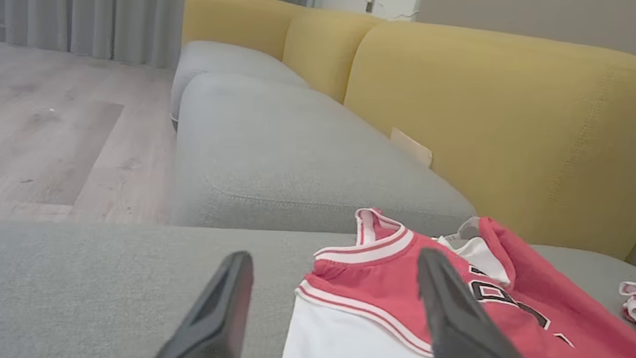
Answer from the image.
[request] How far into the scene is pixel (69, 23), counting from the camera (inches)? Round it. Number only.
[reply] 131
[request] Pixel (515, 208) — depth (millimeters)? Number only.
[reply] 815
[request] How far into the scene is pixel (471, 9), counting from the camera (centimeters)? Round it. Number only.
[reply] 155
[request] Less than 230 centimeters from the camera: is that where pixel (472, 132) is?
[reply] Yes
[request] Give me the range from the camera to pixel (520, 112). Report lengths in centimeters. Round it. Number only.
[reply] 84
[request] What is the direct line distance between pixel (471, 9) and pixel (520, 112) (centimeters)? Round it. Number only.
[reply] 86
